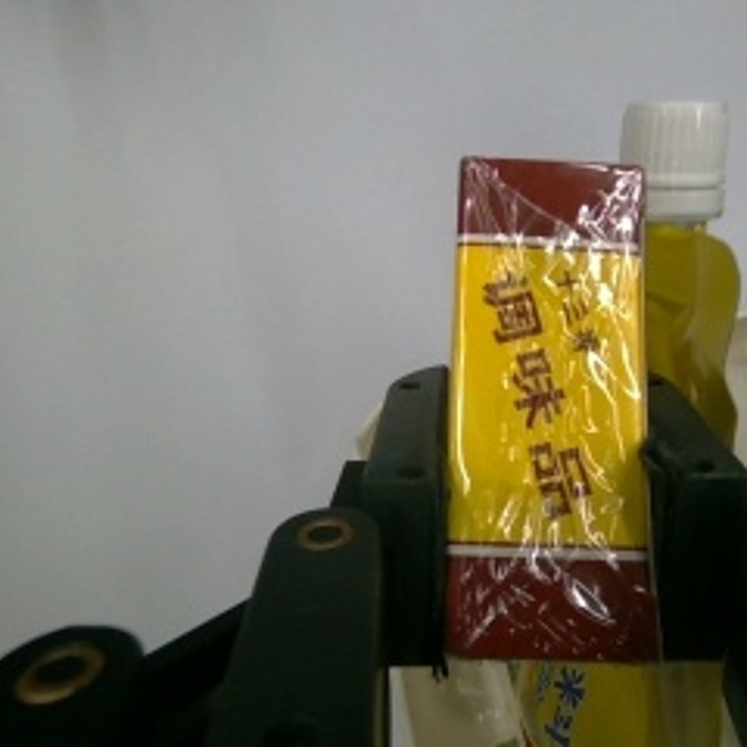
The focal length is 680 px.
To push the yellow seasoning pouch closer to the white cap @ (x=673, y=132), which way in the camera image should the gripper shove it, left or right?
Right.
Starting at the camera, which would the arm touch after the longer straight move, the yellow seasoning pouch or the white cap @ (x=673, y=132)?
The white cap.
If pixels are streamed from the bottom row upward, does the yellow seasoning pouch arrive after the white cap @ (x=673, y=132)?
No.
With fake shallow focus locked on the nearest part of the scene, which of the yellow seasoning pouch or the white cap @ (x=673, y=132) would look crisper?
The yellow seasoning pouch.
If the image were rotated 180 degrees in its own plane, which side of the white cap @ (x=673, y=132) would the yellow seasoning pouch be on, right or left?
Right.
